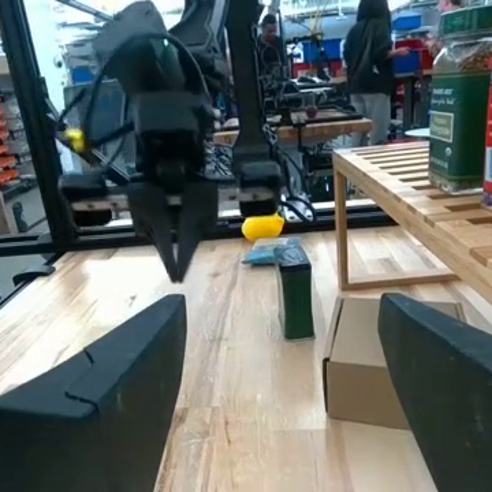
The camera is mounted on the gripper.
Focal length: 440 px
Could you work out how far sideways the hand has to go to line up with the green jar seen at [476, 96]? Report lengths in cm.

For the green jar seen at [476, 96]: 12 centimetres right.

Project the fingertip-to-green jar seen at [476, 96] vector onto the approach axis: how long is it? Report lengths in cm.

The green jar seen at [476, 96]: 17 centimetres.

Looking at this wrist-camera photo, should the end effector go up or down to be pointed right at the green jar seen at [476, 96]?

Shift up.

